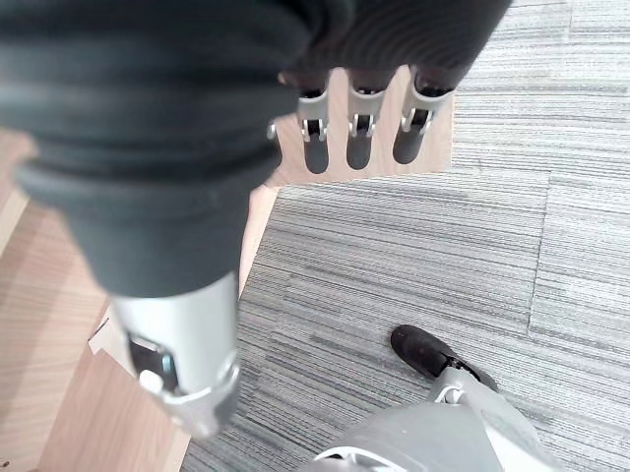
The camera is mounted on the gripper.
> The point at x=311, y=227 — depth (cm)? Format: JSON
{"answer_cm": 66.7}
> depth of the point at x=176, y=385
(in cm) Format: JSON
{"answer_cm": 8.1}
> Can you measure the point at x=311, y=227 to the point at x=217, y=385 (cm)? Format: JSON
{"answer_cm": 58.9}
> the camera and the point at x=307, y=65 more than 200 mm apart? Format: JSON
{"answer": false}
